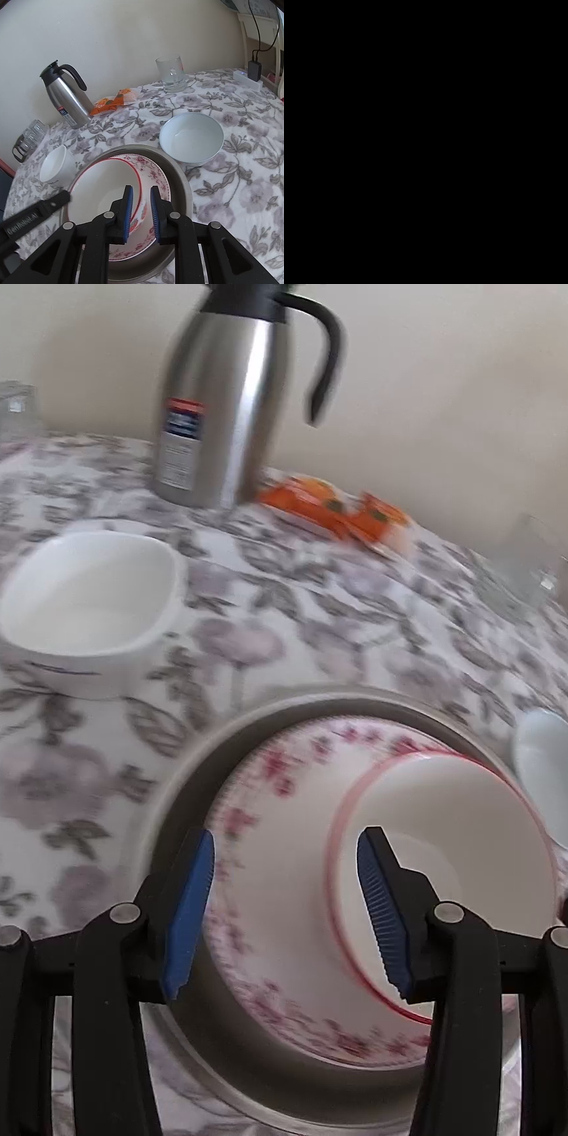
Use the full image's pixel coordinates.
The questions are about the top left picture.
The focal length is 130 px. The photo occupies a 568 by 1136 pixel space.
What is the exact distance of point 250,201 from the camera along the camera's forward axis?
151mm

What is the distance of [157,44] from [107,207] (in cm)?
56.5

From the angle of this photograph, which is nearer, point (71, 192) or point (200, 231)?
point (200, 231)

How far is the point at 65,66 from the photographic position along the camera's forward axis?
336mm

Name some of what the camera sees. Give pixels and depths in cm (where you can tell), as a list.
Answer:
- round metal tray (179, 175): 17.2 cm
- steel jug (67, 98): 40.7 cm
- pale round bowl (192, 138): 24.9 cm
- flowered tablecloth (247, 186): 17.1 cm
- pink-flowered plate (157, 175): 19.7 cm
- glass mug (171, 74)

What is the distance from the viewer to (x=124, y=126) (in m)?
0.381

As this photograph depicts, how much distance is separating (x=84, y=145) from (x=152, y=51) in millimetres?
445

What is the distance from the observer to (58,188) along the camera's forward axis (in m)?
0.318

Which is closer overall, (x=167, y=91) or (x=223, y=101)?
(x=223, y=101)

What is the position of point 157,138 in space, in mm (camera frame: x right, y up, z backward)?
(35, 7, -311)

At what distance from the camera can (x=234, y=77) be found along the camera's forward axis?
0.367 metres

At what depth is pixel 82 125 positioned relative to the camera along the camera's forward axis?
0.483 meters

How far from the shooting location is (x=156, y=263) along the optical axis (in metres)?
0.107

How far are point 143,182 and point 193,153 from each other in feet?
0.341

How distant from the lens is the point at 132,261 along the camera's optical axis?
122 mm

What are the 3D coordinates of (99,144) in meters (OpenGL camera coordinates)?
(-0.122, -0.006, -0.372)

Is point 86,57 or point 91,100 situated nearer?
point 86,57

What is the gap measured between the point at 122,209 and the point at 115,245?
12.6 centimetres
